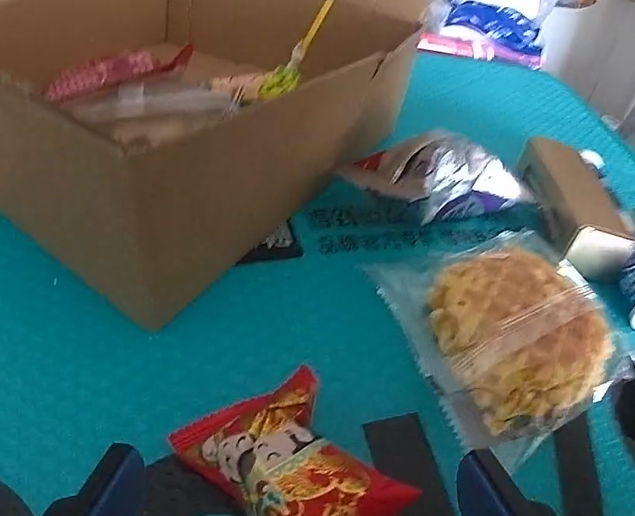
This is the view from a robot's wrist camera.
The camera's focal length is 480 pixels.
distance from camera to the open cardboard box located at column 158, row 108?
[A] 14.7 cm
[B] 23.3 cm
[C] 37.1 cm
B
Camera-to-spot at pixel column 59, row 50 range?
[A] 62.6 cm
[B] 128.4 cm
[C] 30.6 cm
C
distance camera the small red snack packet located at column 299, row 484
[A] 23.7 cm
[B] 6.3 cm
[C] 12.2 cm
C
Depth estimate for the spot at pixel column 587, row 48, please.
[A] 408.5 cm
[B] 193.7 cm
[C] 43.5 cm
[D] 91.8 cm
B
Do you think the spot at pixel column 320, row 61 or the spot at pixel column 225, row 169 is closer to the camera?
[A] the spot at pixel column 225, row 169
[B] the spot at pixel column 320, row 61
A
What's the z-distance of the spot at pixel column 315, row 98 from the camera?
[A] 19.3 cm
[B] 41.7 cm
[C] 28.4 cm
A
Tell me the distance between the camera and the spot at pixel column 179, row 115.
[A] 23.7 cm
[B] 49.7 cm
A
